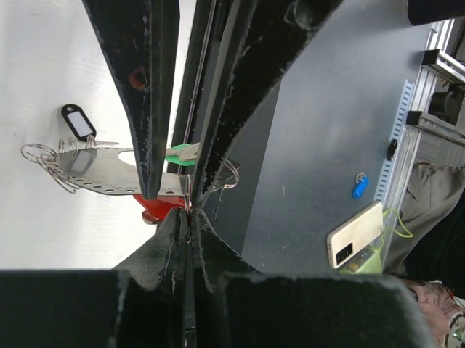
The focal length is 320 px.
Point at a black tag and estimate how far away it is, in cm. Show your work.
Location: (77, 122)
Endpoints: (66, 104), (88, 138)
Size in pixels = √((88 - 66)² + (138 - 104)²) = 40 px
Physical size ≈ 4.1 cm
Distance = focal length × physical size / size in pixels = 320 × 4.1 / 40 = 32.8 cm
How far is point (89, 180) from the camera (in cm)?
16.7
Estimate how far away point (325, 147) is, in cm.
55.6
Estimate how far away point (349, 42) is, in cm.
53.2
